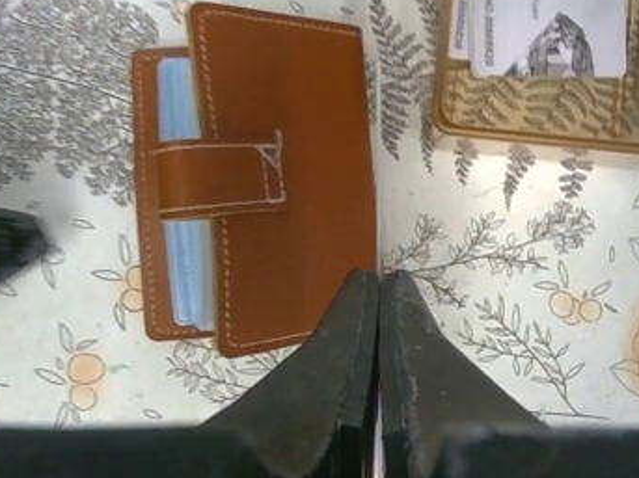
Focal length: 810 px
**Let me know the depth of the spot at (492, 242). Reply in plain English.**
28.5 centimeters.

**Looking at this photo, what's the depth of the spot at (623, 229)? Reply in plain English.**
28.2 centimeters.

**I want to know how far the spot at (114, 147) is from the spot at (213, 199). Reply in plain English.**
About 8.6 centimeters apart.

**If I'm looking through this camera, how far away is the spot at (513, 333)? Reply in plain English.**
The depth is 28.4 centimeters.

